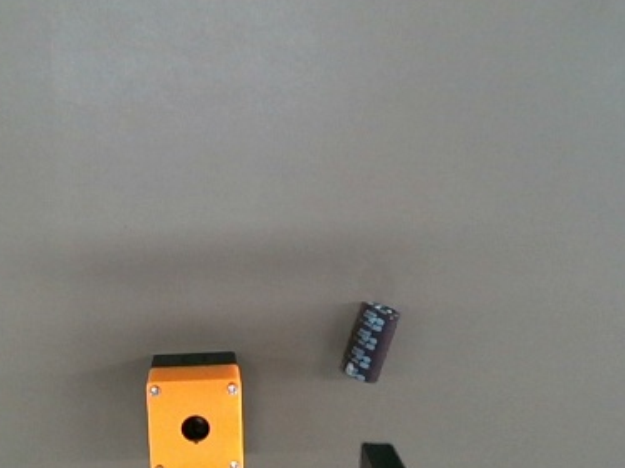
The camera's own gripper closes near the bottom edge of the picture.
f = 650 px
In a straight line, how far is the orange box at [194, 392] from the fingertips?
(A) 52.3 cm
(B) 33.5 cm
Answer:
B
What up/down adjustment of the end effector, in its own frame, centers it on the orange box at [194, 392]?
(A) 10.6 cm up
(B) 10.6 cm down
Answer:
B
